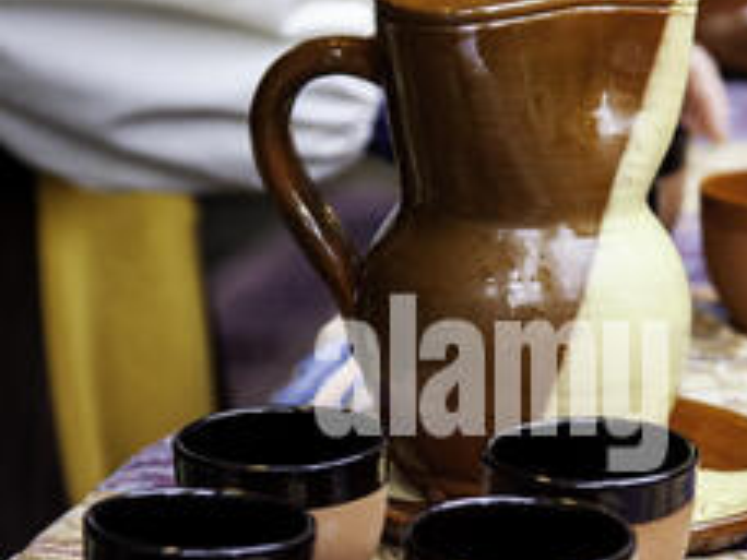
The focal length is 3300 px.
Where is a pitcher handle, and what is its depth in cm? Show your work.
Pixel: (289, 162)
Edges: (303, 44), (342, 312)
Span in pixels = √((342 − 303)² + (312 − 44)²) = 271 px
Actual span ≈ 10.3 cm
Depth = focal length × actual span / span in pixels = 3300 × 10.3 / 271 = 125.4 cm
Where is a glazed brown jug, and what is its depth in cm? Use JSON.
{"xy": [502, 198], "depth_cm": 120.3}
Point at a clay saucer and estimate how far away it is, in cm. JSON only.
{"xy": [725, 479], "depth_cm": 127.4}
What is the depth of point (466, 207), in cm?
121.2
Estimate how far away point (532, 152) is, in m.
1.19
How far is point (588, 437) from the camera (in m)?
1.16
